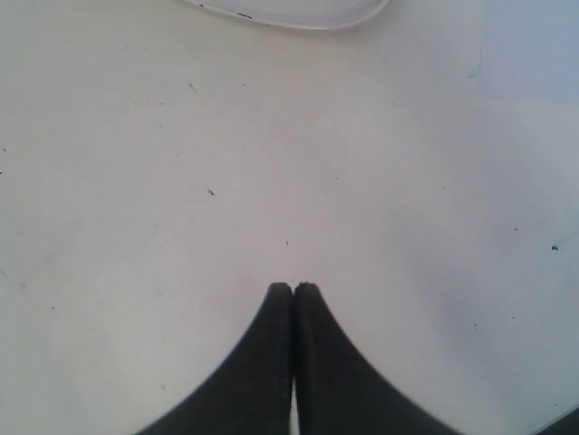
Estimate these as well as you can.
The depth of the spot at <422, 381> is 9.8 in.
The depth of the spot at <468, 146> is 11.2 in.
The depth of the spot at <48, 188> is 11.7 in.
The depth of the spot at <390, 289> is 10.4 in.
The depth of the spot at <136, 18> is 12.7 in.
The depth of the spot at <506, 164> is 11.0 in.
